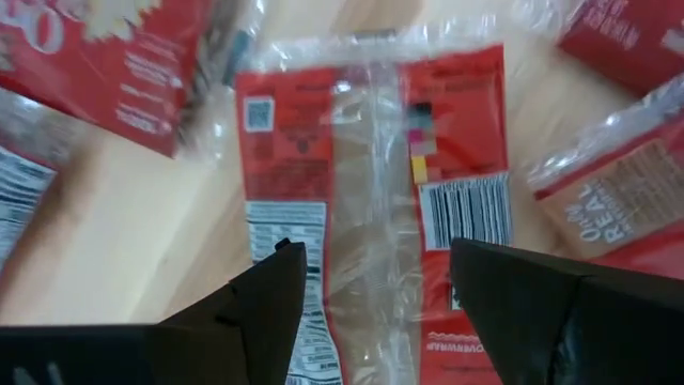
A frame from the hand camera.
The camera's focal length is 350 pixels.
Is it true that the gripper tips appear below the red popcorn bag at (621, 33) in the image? yes
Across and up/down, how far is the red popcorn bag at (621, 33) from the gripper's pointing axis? right by 10.0 cm, up by 6.9 cm
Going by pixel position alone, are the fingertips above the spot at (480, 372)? yes
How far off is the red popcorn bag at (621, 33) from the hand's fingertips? approx. 13.3 cm
